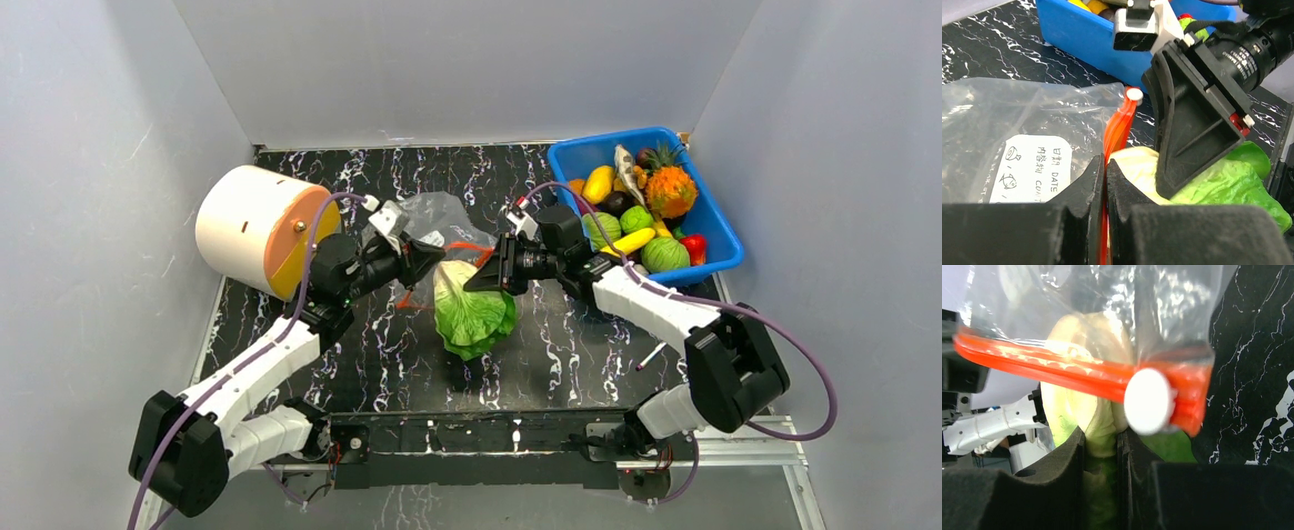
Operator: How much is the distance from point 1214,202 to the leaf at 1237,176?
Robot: 31 millimeters
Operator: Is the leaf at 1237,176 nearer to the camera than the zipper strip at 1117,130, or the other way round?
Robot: the zipper strip
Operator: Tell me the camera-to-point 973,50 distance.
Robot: 463 millimeters
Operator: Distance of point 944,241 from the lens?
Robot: 30 millimeters
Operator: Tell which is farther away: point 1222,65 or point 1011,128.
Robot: point 1011,128
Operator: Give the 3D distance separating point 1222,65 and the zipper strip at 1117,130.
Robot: 110 millimeters
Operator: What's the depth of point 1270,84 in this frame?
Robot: 653 millimeters
